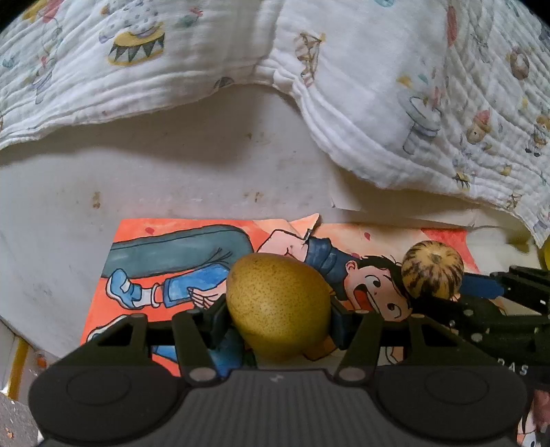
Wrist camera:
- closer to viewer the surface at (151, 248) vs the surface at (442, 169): surface at (442, 169)
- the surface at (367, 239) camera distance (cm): 23.1
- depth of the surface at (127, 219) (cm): 20.5
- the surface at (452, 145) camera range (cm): 13.7
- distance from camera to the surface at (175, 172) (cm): 18.5
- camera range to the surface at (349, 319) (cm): 11.0
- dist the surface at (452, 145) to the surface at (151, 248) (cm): 24.0
